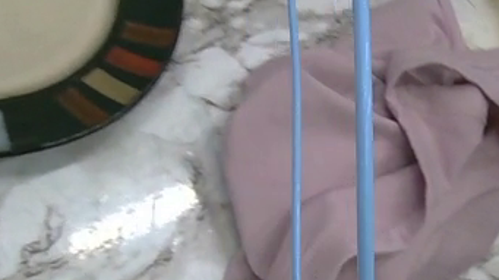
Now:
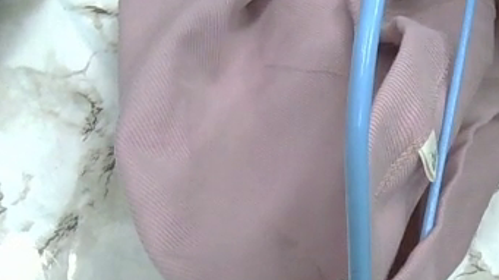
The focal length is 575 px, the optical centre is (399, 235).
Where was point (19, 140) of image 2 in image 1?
[140, 186]
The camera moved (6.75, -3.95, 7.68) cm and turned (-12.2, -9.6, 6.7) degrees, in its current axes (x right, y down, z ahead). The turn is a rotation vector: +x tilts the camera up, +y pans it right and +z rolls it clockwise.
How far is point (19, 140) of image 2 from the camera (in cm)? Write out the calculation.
In image 1: (140, 186)
Lens distortion: small
Without the rotation = (140, 186) rotated by (12.2, 9.6, -6.7) degrees = (231, 90)
Parallax in x = 231 − 19 = 212 px
Pixels from centre = 231 − 399 = -168 px
Depth = (focal length × move right − pixels from centre × move ahead) ÷ parallax = (575 × 6.75 − (-168) × 7.68) ÷ 212 = (3881.25 − (-1290.24)) ÷ 212 = 5171.49 ÷ 212 = 24.4 cm
